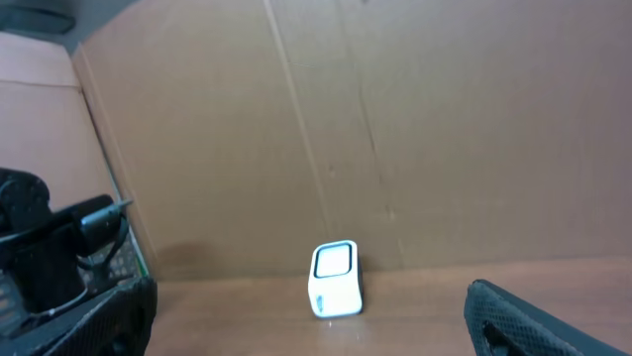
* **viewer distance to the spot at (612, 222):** 499 mm.
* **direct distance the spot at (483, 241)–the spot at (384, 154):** 240 mm.
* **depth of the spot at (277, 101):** 695 mm.
